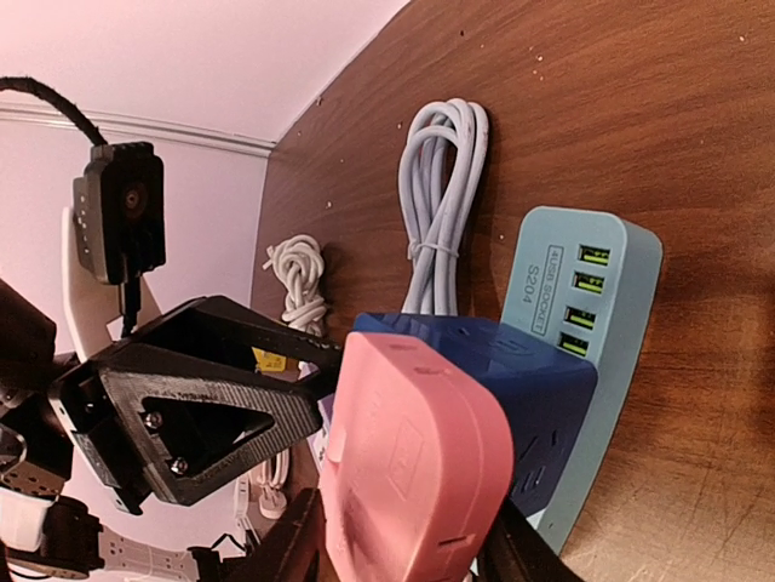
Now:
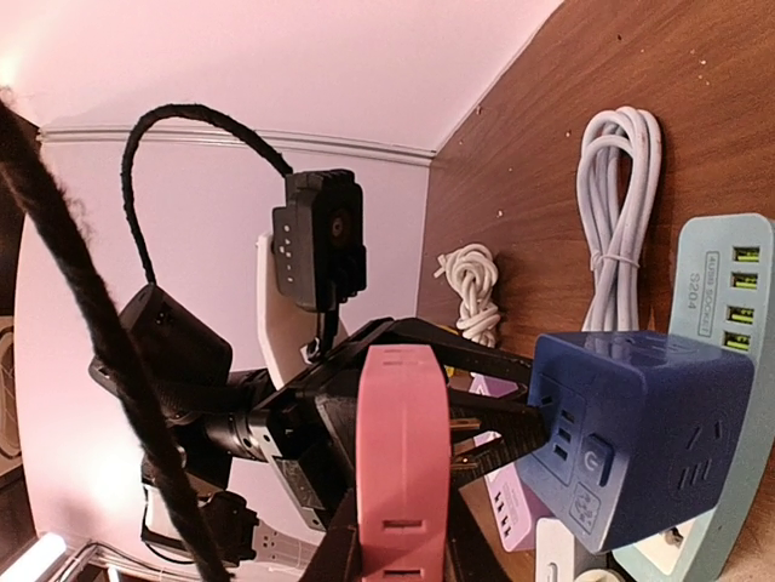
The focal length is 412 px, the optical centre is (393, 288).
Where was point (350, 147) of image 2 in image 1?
[191, 135]
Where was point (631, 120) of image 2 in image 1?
[459, 111]
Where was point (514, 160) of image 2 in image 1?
[346, 151]
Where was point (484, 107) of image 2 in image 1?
[325, 98]
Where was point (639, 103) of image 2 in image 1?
[472, 96]
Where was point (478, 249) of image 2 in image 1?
[305, 240]
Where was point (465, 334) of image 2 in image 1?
[291, 326]
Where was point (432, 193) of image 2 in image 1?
[269, 184]
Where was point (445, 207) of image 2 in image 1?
[279, 199]
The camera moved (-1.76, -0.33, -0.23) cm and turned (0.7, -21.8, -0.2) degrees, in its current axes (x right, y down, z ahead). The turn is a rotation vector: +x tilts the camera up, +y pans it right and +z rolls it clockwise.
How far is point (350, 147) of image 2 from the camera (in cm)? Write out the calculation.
Same point in image 1: (191, 135)
Lens distortion: too large to triangulate
Estimated depth ≈ 80.6 cm
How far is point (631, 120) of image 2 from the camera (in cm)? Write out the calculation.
Same point in image 1: (459, 111)
Lens distortion: too large to triangulate
Estimated depth ≈ 19.5 cm
